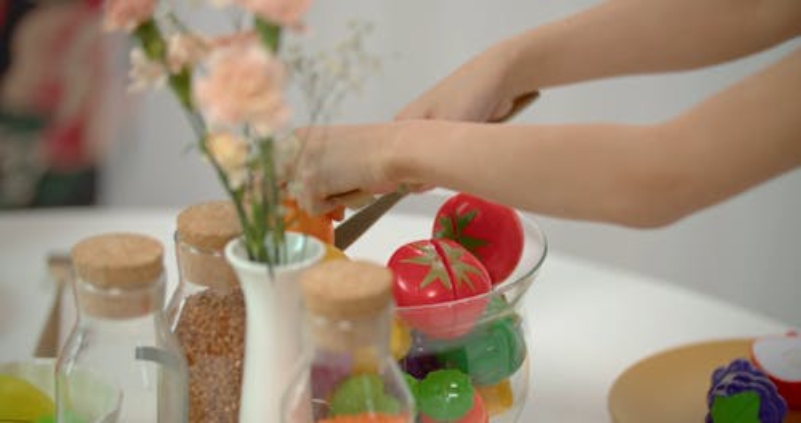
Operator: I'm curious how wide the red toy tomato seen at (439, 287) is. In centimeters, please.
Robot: 6.4 centimeters
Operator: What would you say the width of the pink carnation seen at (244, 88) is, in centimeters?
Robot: 5.0 centimeters
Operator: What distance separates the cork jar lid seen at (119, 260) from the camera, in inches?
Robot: 41.2 inches
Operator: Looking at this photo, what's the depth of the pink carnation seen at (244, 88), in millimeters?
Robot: 952 millimeters
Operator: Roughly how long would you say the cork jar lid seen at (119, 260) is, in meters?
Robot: 0.052 meters
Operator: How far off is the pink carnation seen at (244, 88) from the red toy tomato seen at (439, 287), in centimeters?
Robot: 29.2 centimeters
